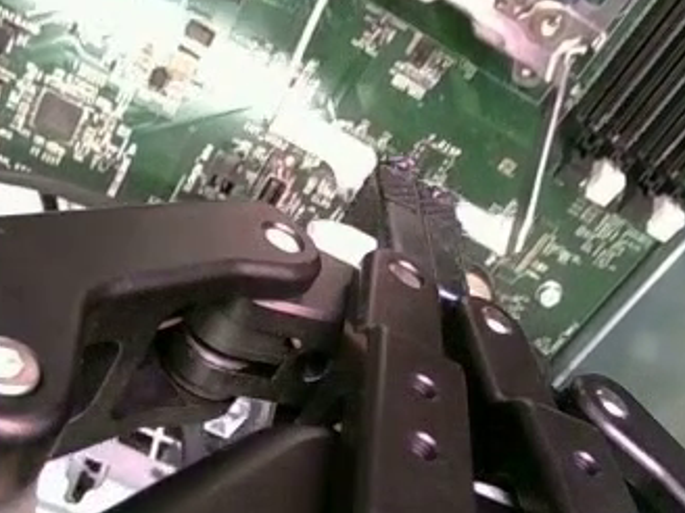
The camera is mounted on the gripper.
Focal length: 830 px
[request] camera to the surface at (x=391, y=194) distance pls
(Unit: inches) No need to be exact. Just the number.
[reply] 6
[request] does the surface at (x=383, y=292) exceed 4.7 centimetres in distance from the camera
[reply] yes
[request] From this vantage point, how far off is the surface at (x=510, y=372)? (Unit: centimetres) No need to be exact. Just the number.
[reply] 11
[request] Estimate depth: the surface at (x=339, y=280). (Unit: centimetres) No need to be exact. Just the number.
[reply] 12
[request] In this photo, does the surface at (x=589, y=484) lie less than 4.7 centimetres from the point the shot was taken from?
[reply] no
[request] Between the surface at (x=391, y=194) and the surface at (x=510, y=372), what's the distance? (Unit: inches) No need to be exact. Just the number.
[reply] 2
